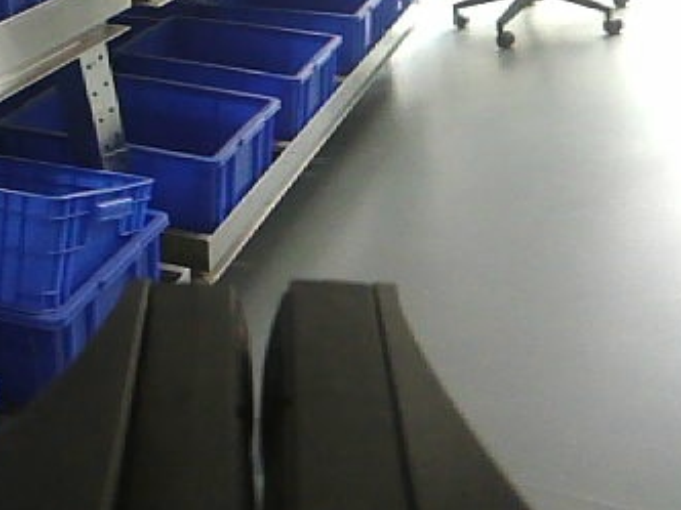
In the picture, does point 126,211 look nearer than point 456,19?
Yes

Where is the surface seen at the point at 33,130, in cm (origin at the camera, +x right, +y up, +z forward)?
(-57.5, 23.2, 185.2)

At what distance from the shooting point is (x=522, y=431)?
160.0 centimetres

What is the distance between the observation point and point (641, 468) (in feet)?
4.956

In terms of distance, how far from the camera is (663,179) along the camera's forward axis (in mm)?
2352

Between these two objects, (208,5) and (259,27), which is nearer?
(259,27)

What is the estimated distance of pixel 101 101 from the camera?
167.1 centimetres

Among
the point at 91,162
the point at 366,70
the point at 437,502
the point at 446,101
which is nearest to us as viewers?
the point at 437,502

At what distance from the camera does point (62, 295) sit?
134.2 centimetres

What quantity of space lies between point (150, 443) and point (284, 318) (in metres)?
0.025

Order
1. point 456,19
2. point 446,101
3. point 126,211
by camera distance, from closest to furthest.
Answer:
point 126,211, point 446,101, point 456,19

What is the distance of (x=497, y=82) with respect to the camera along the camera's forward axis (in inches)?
121.01

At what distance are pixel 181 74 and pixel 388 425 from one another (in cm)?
219.5

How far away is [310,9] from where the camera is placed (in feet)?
9.325

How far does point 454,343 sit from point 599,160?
84.8 cm

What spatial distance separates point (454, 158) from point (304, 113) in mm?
515

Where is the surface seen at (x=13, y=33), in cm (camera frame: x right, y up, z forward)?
(-41.6, 28.1, 124.2)

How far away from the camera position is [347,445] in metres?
0.091

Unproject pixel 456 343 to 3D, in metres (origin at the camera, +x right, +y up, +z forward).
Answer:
(0.198, -0.149, 1.836)

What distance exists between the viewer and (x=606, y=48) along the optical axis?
3267mm

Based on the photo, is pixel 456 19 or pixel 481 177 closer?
pixel 481 177

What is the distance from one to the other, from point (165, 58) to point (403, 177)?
654 mm

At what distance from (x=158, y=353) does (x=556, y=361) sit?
1697mm
